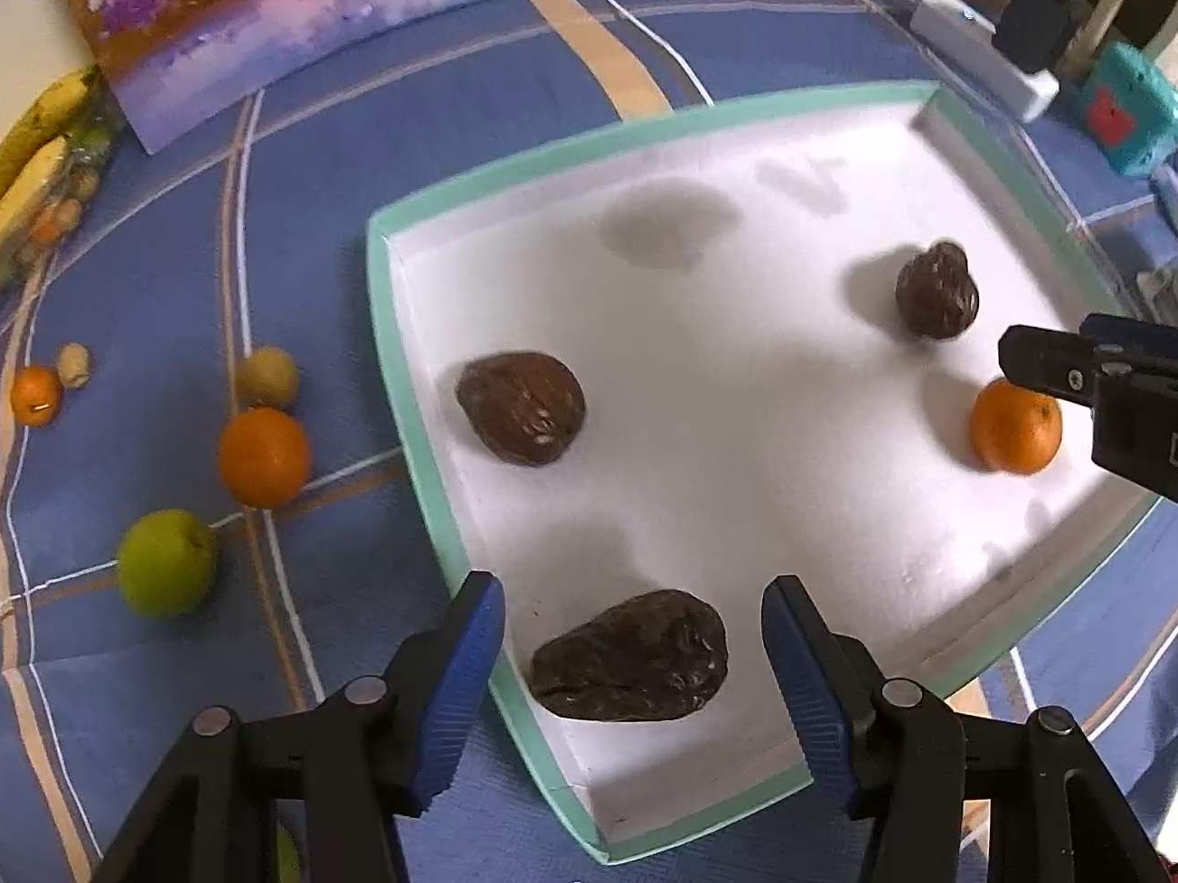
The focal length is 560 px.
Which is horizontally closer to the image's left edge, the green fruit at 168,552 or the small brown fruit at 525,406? the green fruit
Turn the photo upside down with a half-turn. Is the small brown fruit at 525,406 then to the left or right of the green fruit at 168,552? left
